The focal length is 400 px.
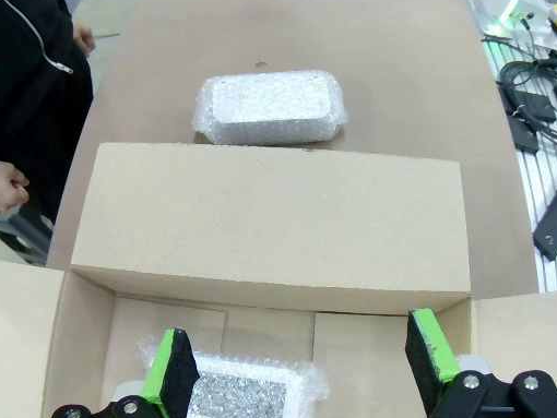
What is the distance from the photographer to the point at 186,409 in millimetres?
118

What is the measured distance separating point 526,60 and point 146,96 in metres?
0.802

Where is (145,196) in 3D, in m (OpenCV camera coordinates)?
(-0.115, -0.011, 0.330)

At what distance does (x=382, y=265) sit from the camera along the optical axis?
30.3 cm

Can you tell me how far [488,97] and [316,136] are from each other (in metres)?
0.281

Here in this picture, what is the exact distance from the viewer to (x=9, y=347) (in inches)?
11.00

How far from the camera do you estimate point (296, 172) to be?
334 mm

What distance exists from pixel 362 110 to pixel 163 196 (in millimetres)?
290

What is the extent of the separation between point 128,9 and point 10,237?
1.520 metres

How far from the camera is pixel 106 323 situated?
376mm

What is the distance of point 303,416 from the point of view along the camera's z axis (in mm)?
310

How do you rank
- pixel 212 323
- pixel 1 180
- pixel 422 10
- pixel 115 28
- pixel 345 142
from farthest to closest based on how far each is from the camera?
pixel 115 28
pixel 422 10
pixel 1 180
pixel 345 142
pixel 212 323

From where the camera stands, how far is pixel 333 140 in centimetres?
47.8

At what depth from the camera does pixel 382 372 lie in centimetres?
36.3

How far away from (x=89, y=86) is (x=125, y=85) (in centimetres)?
30.5

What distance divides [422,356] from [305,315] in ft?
0.922

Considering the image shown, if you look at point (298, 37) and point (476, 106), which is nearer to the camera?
point (476, 106)

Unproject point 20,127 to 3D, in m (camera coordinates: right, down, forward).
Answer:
(-0.413, -0.133, 0.530)

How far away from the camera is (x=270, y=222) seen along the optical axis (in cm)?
31.8

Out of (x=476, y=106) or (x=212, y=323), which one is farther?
(x=476, y=106)

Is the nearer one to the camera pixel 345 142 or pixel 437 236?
pixel 437 236

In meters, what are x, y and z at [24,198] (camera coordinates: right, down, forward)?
(-0.433, -0.021, 0.578)

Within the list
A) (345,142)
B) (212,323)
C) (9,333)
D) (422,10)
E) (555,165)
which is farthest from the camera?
(555,165)
